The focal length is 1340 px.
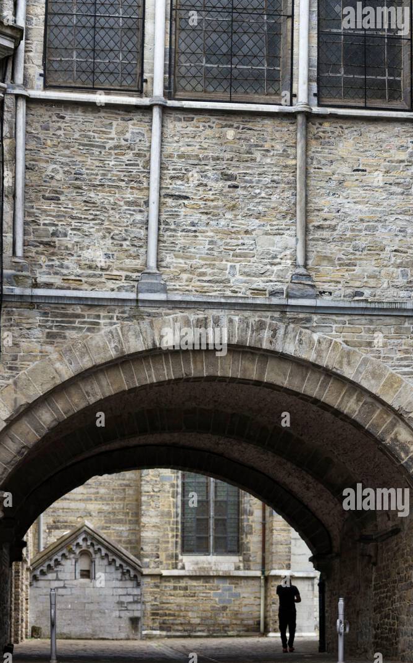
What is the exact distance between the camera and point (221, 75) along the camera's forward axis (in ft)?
54.0

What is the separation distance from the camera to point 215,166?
16000 mm

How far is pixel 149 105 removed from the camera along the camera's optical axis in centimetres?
1591

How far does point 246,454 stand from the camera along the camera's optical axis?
2102 centimetres

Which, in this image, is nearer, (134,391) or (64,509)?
(134,391)

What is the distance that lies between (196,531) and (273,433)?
47.5 ft

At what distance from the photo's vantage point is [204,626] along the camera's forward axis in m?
31.6

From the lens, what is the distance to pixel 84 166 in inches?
620

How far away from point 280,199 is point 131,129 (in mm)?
1949

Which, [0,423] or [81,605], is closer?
[0,423]

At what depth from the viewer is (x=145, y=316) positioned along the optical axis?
15372 millimetres

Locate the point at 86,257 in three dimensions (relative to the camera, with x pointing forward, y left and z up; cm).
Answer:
(1552, 140, 85)

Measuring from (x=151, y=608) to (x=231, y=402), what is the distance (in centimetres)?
1473

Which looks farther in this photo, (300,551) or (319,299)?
(300,551)

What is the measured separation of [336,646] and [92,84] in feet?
32.1

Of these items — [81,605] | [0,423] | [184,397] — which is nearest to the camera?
[0,423]

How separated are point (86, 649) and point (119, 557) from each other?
29.2 ft

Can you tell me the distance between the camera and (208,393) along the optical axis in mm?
17485

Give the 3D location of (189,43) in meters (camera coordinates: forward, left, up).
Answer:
(16.49, 0.21, 3.53)

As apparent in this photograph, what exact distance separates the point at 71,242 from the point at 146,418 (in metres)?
4.21

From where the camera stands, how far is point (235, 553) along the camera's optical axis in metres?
32.7

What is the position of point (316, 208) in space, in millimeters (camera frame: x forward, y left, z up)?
(16076, -1315, 1474)

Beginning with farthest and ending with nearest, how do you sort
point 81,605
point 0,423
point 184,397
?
point 81,605, point 184,397, point 0,423
